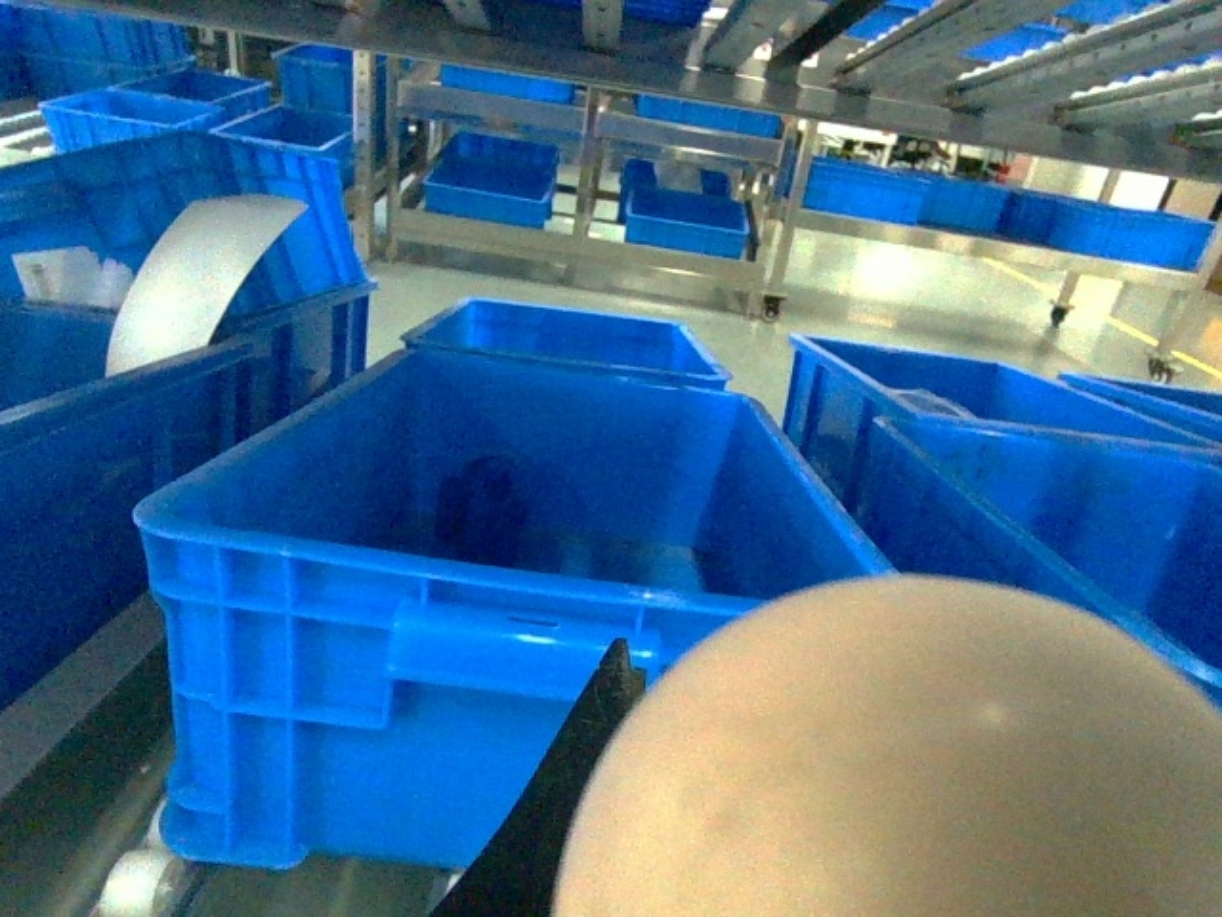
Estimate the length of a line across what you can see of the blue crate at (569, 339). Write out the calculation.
Actual span ≈ 33.5 cm
Opposite edges: (430, 320), (714, 359)
Span in pixels = √((714 - 430)² + (359 - 320)²) = 287 px
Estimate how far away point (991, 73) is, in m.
0.846
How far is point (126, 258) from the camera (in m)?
0.709
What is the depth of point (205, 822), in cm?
34.0
